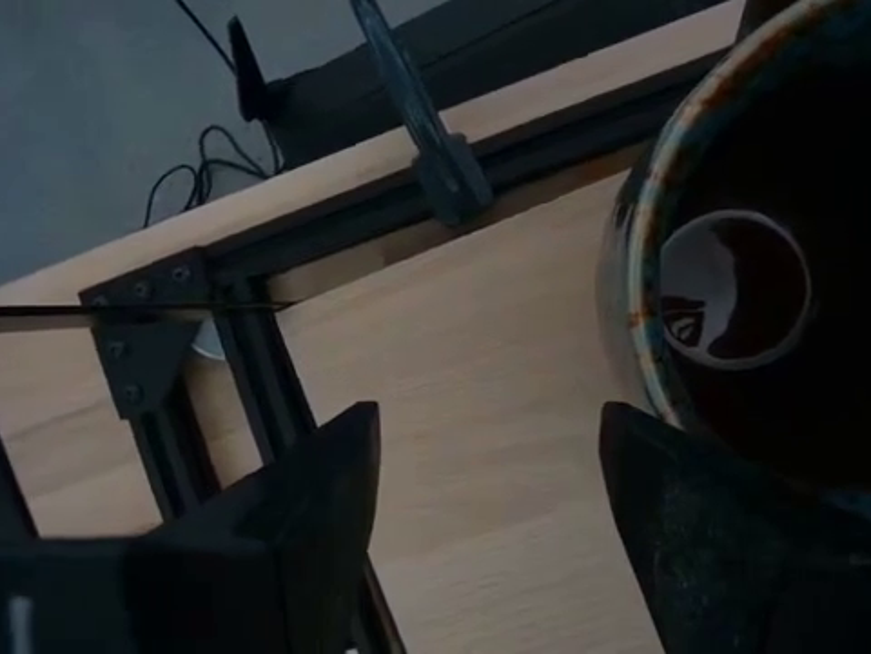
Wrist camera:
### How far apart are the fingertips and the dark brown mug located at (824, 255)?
Around 135mm.

